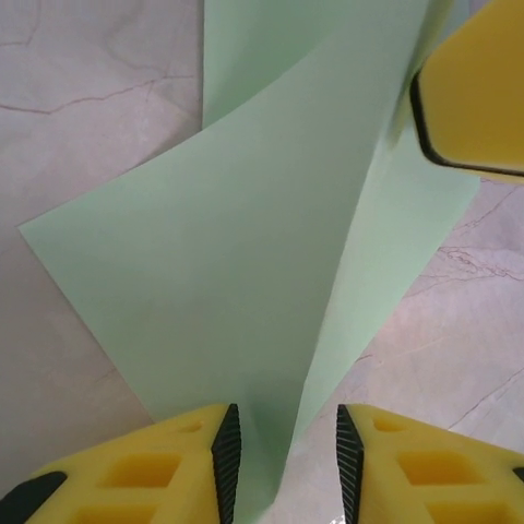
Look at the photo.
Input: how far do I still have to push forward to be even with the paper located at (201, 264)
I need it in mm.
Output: 12 mm
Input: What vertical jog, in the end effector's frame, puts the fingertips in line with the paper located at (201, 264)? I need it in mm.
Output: up: 33 mm
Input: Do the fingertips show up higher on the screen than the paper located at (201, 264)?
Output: no
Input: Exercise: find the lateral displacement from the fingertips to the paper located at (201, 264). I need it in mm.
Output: left: 18 mm
